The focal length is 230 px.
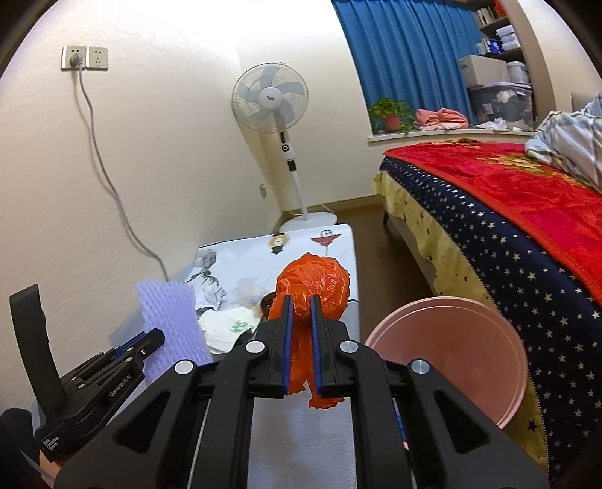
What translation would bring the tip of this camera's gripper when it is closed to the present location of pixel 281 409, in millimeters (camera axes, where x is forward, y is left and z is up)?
(104, 25, -162)

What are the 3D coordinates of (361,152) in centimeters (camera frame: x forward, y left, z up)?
(150.2, -43.0, 66.7)

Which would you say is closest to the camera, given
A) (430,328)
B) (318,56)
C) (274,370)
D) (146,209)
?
(274,370)

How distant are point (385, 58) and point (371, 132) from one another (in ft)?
3.543

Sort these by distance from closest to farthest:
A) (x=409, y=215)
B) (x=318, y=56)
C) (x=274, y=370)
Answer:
1. (x=274, y=370)
2. (x=409, y=215)
3. (x=318, y=56)

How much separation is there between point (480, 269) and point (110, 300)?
2.376 feet

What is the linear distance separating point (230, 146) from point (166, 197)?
1.984ft

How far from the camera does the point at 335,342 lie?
0.277 ft

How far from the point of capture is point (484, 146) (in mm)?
715

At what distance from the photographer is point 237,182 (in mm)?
1113

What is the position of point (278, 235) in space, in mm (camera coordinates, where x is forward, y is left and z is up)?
(662, 62, 34)

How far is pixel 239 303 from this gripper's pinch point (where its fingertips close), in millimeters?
358

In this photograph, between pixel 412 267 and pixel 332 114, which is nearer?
pixel 412 267

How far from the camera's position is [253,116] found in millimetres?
1166

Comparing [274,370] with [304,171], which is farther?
[304,171]

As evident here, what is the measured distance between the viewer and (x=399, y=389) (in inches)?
2.46

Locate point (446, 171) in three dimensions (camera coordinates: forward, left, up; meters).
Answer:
(0.487, -0.377, 0.195)

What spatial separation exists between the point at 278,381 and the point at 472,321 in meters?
0.374

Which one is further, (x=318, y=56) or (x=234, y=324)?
(x=318, y=56)

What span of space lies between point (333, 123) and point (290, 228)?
31.17 inches

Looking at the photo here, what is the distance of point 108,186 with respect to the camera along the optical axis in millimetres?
387

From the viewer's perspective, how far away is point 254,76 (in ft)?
3.350

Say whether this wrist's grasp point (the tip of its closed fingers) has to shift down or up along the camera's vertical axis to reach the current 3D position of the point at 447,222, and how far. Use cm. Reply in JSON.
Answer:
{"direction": "up", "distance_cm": 9.1}

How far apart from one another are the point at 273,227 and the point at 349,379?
58.97 inches

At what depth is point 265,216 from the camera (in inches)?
56.42

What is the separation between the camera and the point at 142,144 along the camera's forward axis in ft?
1.628

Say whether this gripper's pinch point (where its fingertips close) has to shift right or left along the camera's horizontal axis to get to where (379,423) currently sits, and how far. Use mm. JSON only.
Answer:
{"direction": "right", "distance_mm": 19}
